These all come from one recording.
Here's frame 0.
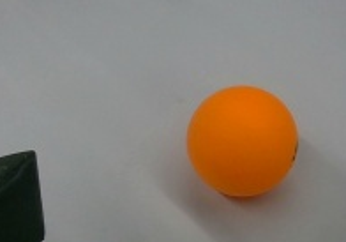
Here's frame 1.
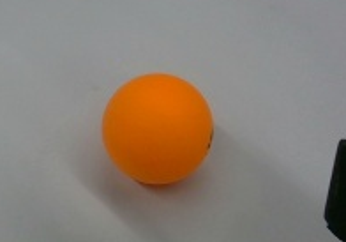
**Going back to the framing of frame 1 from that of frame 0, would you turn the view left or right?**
right

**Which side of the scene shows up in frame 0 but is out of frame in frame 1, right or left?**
left

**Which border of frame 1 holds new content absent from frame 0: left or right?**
right

